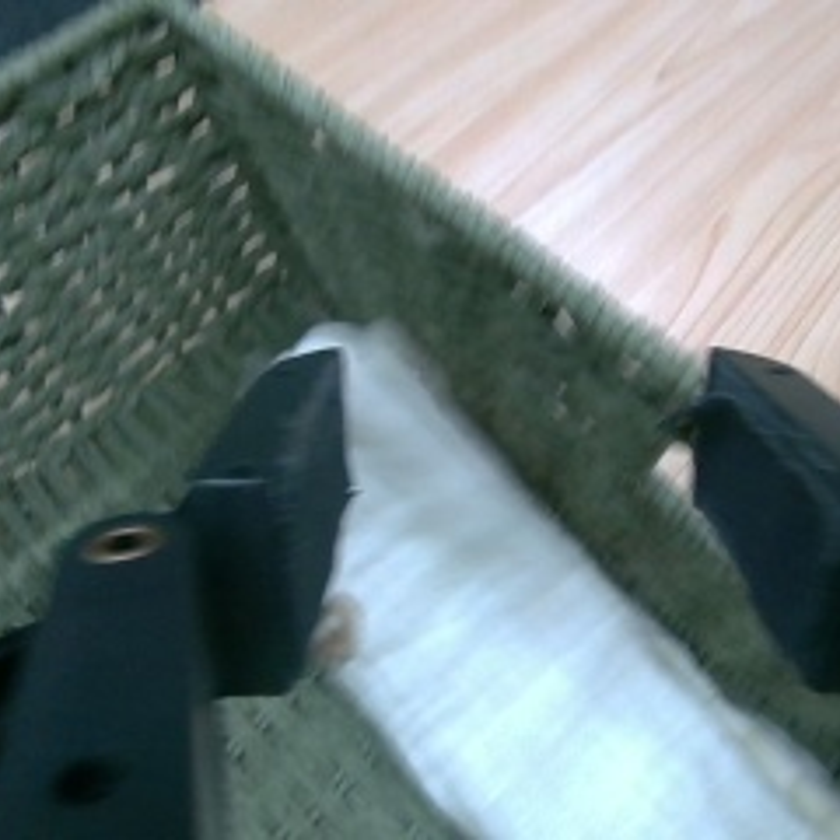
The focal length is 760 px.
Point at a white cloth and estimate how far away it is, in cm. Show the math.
Position in the image: (558, 726)
Edge pixels: (408, 764), (601, 576)
Size in pixels = sqrt((601 - 408)^2 + (764 - 576)^2) = 269 px
Real size ≈ 7.3 cm
Distance from the camera = focal length * real size / size in pixels = 760 * 7.3 / 269 = 20.6 cm
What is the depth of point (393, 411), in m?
0.233
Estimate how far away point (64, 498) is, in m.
0.240
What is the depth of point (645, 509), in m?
0.168
